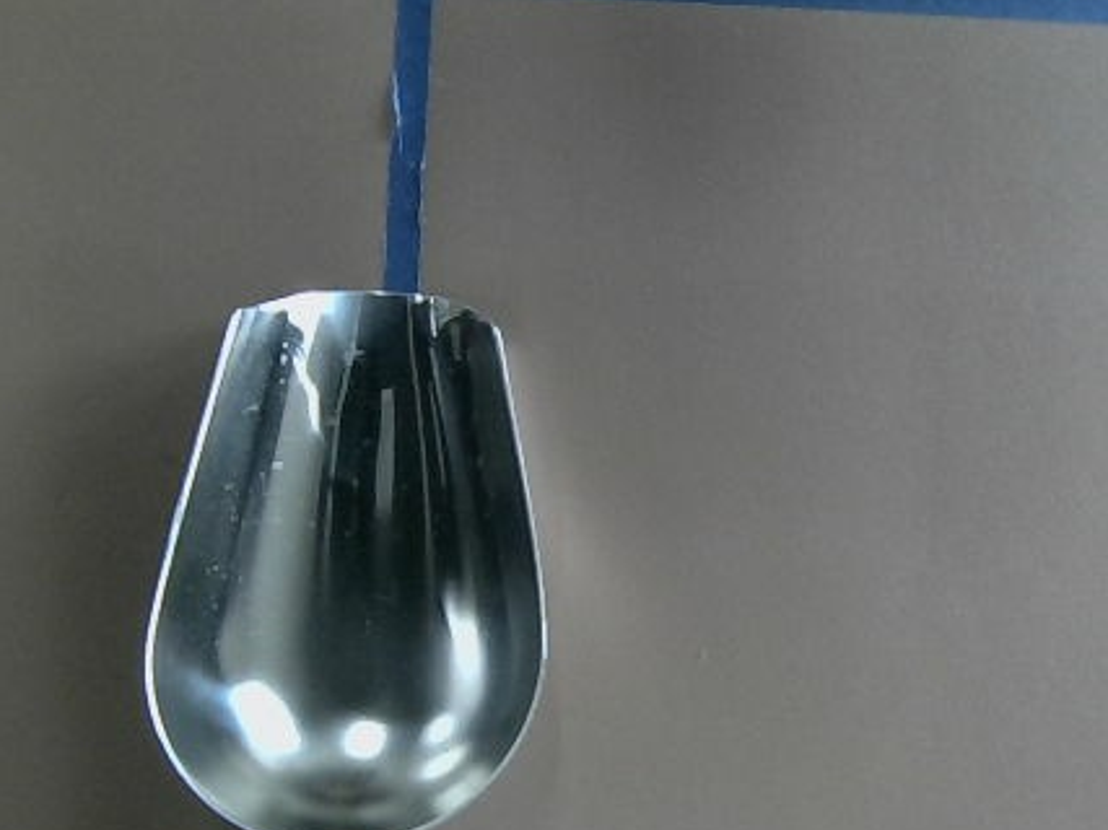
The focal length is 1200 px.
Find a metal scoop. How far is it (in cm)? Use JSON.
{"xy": [349, 628], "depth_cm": 31.3}
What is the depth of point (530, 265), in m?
0.339
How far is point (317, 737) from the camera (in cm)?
30.8
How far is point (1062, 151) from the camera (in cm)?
34.0
